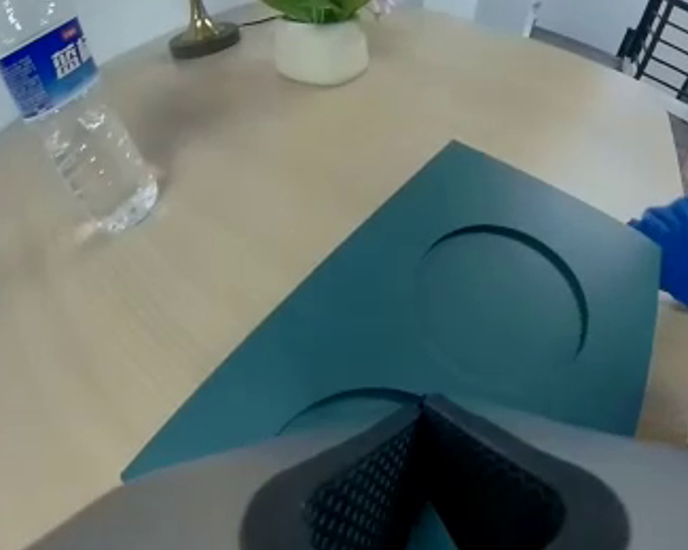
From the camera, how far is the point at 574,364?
0.107 m

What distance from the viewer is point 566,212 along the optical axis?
5.83 inches

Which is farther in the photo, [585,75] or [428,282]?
[585,75]

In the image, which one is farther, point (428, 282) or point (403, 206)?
point (403, 206)

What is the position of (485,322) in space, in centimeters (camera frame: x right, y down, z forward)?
(5.8, 2.1, 12.3)

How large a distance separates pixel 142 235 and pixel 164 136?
0.508 feet

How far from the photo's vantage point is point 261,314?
212mm

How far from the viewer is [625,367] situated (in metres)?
0.101

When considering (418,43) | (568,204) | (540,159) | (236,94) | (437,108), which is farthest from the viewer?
(418,43)

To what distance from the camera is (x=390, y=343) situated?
0.400 ft

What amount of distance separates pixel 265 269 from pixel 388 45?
457 mm

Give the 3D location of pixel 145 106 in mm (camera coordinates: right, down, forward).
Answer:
(-287, -223, 392)

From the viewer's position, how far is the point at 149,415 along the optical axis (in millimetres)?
181

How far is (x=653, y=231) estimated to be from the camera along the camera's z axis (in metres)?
0.132

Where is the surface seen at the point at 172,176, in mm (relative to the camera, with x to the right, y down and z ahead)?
(-171, -92, 299)

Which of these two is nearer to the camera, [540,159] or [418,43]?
[540,159]

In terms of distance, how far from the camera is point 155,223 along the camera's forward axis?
0.266 metres

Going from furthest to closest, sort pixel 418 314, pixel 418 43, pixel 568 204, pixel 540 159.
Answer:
pixel 418 43 → pixel 540 159 → pixel 568 204 → pixel 418 314

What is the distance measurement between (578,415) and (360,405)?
85 mm

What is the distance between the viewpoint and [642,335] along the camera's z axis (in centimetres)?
10.6

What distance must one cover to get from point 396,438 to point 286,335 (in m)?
0.058

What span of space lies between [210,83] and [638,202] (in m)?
0.566

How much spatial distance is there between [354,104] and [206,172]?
18.2 cm
